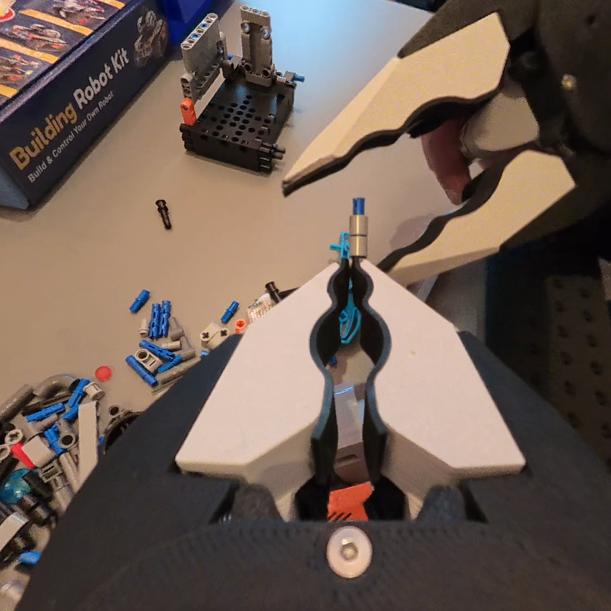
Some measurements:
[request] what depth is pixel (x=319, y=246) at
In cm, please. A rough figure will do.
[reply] 29 cm.
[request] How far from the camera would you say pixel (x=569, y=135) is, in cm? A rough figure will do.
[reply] 13 cm.
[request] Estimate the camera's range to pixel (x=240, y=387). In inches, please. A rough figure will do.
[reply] 3 in.
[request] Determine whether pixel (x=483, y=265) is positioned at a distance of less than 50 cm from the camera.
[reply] Yes.
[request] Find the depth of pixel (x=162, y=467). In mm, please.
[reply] 68 mm.
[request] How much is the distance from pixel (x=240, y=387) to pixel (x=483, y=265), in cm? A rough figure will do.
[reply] 27 cm.
